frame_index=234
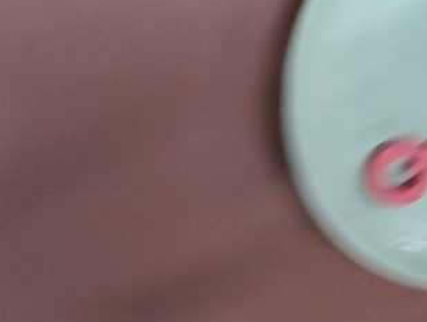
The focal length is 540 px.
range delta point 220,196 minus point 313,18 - 0.04 m
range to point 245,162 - 0.26 m
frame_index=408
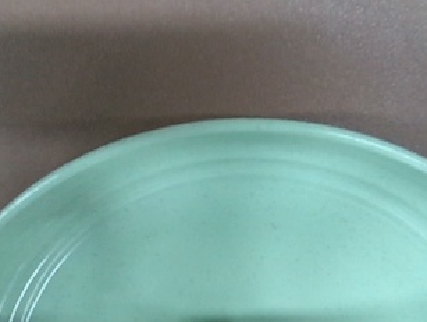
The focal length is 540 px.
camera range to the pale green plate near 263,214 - 0.16 m
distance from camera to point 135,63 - 0.15 m
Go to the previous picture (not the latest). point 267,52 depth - 0.24 m
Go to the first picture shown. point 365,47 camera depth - 0.24 m
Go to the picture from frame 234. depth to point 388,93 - 0.25 m
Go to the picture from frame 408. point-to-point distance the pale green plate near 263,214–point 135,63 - 0.06 m
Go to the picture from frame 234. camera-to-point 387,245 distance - 0.26 m
